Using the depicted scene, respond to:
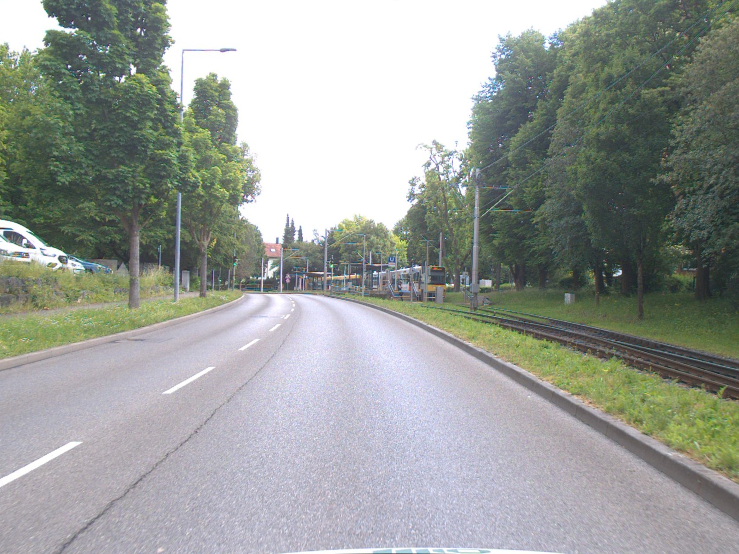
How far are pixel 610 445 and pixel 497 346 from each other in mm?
7993

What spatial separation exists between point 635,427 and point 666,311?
29.2 m

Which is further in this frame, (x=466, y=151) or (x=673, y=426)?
(x=466, y=151)

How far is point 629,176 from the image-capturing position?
31.0 meters

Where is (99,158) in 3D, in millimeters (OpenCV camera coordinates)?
(-8006, -3373, 22423)

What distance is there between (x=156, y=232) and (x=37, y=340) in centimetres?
3947

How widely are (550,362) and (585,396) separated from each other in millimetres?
2838

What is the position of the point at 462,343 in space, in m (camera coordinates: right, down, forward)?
(2.07, 1.42, 16.62)

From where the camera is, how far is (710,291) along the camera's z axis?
37995 millimetres

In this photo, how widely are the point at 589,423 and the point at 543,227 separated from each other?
4415cm

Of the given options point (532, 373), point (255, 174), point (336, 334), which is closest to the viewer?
point (532, 373)

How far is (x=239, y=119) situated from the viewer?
1478 inches

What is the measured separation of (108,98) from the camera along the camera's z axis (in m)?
22.4

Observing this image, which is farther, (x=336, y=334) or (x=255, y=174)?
(x=255, y=174)

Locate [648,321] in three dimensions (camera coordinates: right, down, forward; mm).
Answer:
(12054, 1831, 31919)

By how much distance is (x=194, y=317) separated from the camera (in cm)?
2711

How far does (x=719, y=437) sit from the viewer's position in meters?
6.15

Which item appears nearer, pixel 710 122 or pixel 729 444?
pixel 729 444

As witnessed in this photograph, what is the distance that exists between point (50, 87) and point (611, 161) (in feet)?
71.4

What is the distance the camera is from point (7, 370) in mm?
12220

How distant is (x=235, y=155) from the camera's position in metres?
36.5

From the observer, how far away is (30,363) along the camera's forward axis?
1309 cm

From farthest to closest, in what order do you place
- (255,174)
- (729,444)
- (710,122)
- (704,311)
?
1. (255,174)
2. (704,311)
3. (710,122)
4. (729,444)
